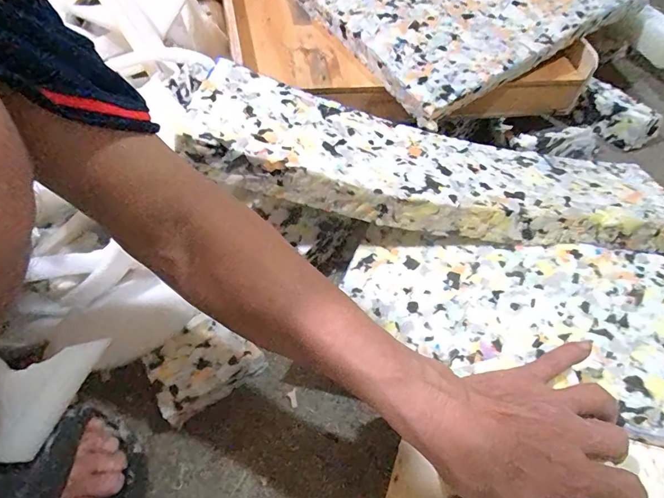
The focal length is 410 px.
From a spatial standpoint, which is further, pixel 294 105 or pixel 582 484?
pixel 294 105

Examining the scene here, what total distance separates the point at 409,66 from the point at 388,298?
0.305m

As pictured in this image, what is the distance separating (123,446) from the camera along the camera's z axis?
1.300 ft

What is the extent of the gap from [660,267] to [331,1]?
52.6 centimetres

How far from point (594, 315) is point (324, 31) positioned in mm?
506

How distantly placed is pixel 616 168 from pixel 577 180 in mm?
89

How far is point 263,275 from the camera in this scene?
10.90 inches

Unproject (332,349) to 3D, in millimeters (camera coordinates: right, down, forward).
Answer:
(1, 63, 263)

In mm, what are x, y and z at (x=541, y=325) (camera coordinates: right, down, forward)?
(196, 72, 370)

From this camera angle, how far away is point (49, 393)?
1.186 feet

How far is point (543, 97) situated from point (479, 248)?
35.8 centimetres

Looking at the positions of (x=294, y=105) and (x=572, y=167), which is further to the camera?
(x=572, y=167)

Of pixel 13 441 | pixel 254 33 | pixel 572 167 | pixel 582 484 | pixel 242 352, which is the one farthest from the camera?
pixel 254 33

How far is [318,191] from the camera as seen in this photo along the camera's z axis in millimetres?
413

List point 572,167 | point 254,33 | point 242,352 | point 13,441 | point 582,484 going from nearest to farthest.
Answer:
point 582,484, point 13,441, point 242,352, point 572,167, point 254,33

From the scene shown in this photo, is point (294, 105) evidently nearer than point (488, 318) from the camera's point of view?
No

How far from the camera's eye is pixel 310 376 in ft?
1.402

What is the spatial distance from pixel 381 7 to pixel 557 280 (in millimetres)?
441

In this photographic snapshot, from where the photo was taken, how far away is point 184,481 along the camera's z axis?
382mm

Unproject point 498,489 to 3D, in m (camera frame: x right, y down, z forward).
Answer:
(0.098, 0.140, 0.233)

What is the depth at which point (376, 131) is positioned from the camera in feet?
1.573

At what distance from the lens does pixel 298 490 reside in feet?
1.192

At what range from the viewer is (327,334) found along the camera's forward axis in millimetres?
265
